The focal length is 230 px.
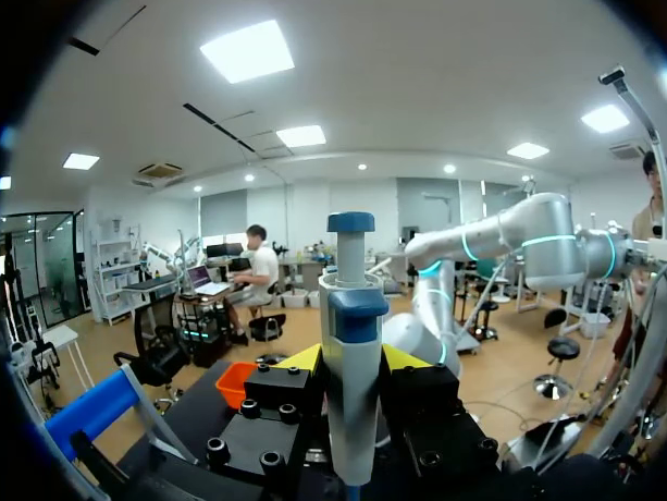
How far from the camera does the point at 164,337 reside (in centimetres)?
120.4

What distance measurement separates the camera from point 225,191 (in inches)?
214.99

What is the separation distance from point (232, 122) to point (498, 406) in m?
3.782

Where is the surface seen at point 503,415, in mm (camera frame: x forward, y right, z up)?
(958, 1155, -1142)

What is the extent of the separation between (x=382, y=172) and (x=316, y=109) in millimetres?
2861

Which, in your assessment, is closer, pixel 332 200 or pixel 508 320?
pixel 508 320

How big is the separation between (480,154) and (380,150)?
1.884m

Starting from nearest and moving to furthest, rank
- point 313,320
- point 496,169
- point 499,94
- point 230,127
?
point 499,94
point 230,127
point 313,320
point 496,169

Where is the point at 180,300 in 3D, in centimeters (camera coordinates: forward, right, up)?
(176.6, -143.1, -43.7)

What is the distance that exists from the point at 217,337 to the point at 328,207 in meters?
3.763

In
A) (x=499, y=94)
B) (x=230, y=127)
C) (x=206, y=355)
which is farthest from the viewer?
(x=230, y=127)

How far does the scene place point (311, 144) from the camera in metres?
3.360

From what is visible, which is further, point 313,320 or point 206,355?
point 313,320

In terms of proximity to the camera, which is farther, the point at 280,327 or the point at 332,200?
the point at 332,200

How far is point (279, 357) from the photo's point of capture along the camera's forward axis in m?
2.168

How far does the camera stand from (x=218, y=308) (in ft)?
8.414

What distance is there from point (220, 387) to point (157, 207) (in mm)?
5565

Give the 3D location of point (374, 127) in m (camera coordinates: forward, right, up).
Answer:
(2.811, 0.536, 1.681)

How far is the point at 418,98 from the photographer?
195.4 cm

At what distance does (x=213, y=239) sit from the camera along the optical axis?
564.6cm

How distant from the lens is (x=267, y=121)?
2.417 m

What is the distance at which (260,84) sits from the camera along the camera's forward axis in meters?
1.642

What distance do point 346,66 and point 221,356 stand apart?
10.094 ft
